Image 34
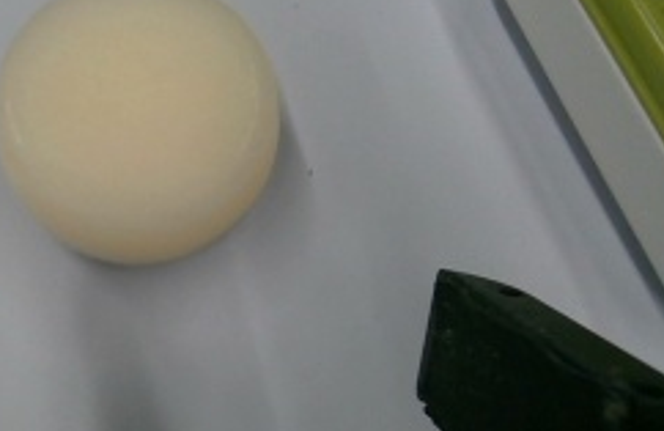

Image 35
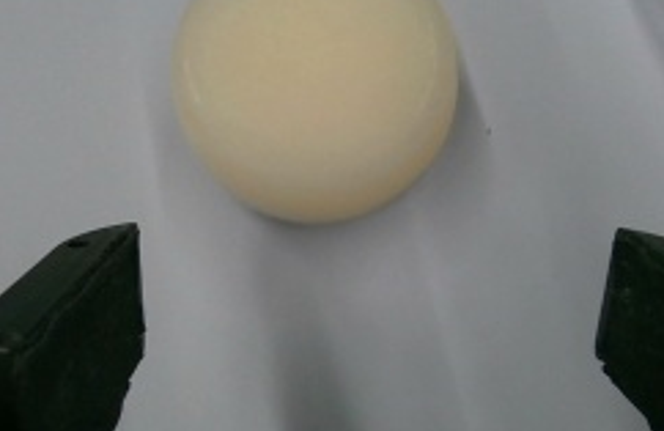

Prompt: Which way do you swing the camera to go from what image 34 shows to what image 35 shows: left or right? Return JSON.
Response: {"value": "left"}

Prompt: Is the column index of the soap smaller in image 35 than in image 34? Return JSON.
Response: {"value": "no"}

